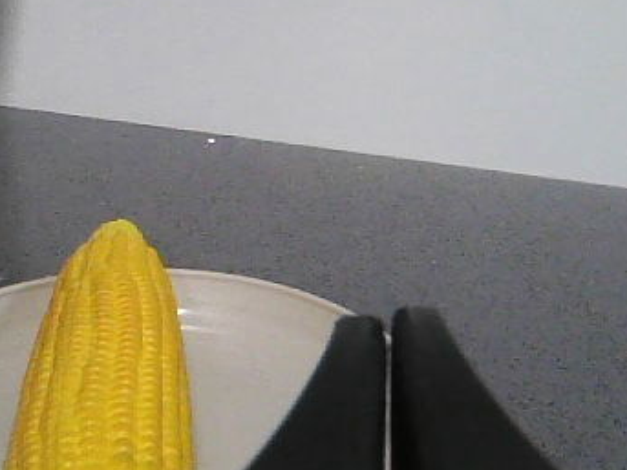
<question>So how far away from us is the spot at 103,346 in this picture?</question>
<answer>30.6 centimetres</answer>
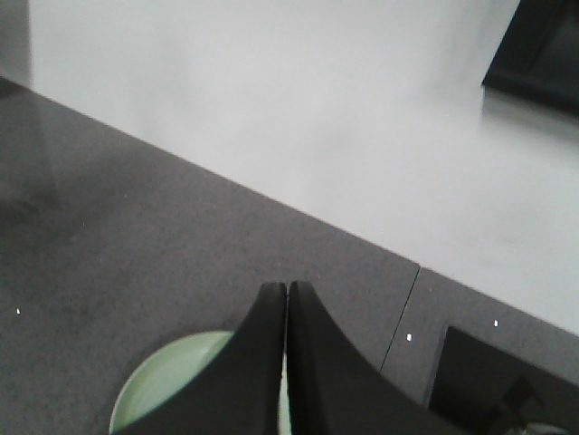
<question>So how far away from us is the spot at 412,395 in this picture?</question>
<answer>52.0 centimetres</answer>
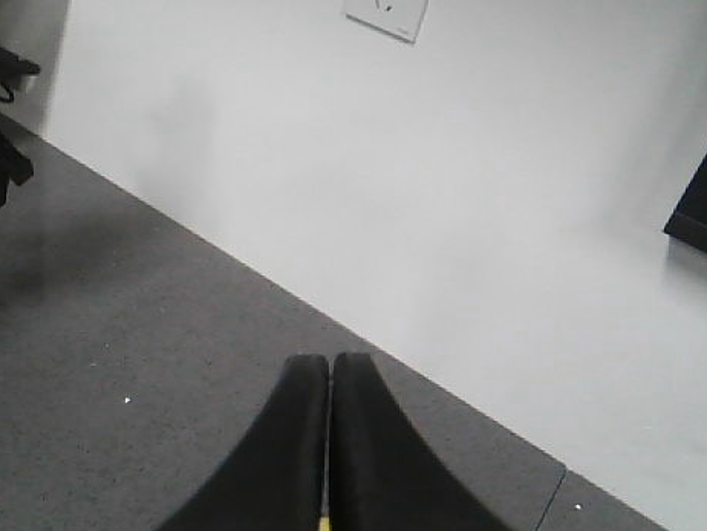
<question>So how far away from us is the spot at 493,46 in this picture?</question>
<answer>70.8 centimetres</answer>
